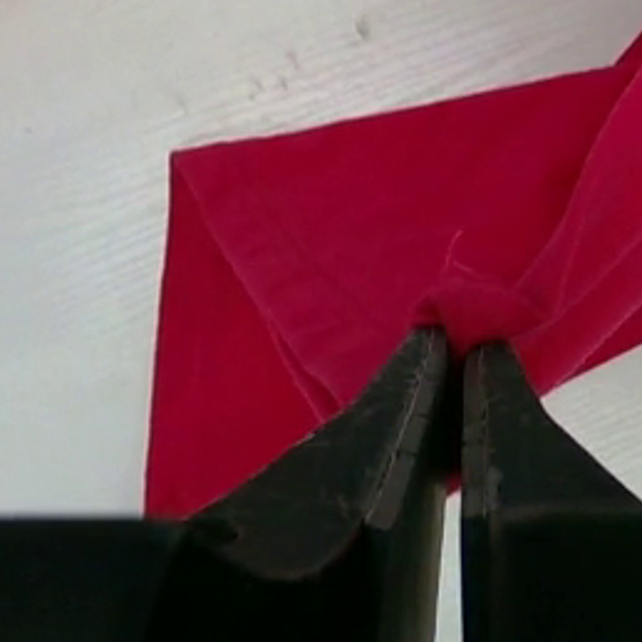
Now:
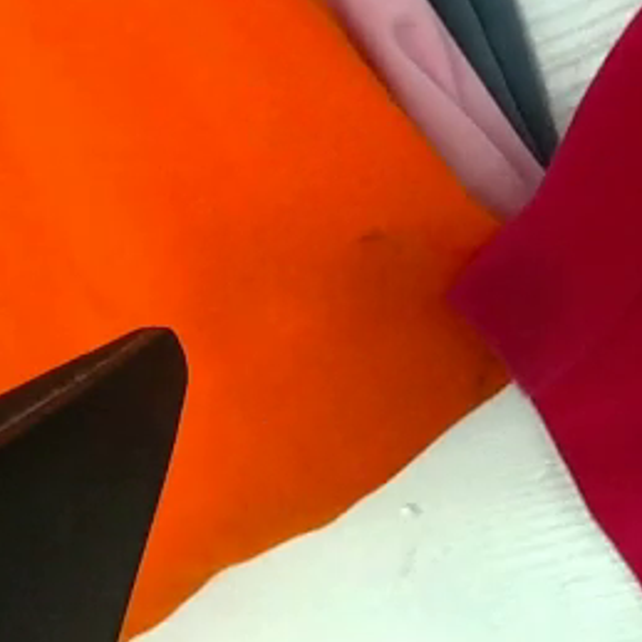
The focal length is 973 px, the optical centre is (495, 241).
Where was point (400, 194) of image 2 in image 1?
out of view
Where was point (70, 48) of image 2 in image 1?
out of view
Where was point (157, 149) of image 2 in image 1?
out of view
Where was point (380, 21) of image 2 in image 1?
out of view
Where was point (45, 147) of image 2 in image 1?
out of view
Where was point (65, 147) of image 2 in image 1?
out of view
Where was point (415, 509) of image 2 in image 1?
out of view
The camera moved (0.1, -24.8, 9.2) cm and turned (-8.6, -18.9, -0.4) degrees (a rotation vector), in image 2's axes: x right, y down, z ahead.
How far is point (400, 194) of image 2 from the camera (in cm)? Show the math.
Same point in image 1: out of view, so can't triangulate
Estimated depth: about 19.4 cm
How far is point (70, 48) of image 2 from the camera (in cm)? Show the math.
Same point in image 1: out of view, so can't triangulate
Estimated depth: about 20.5 cm
